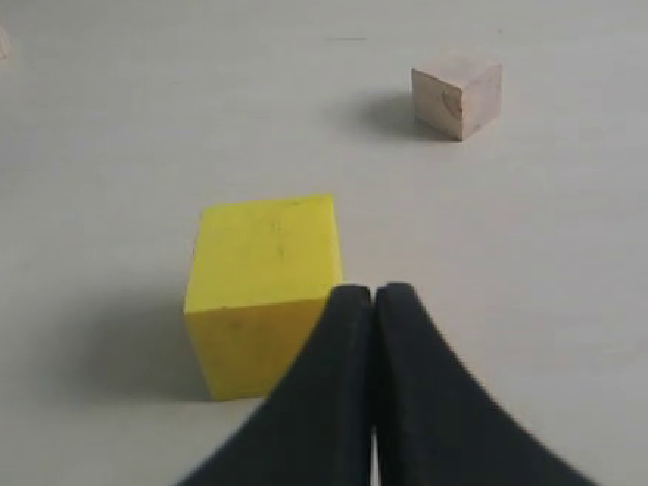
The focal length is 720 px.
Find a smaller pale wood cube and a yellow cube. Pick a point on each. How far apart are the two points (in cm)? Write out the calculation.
Smaller pale wood cube: at (457, 90), depth ~ 42.3 cm
Yellow cube: at (267, 256), depth ~ 30.2 cm
Gap across the image ~ 12.2 cm
Depth gap = 42.3 - 30.2 = 12.1 cm
Total distance = sqrt(gap across the image**2 + depth gap**2) = sqrt(12.2**2 + 12.1**2) = 17.2 cm
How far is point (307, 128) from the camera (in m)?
0.471
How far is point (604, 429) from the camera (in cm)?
29.5
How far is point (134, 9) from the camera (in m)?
0.629
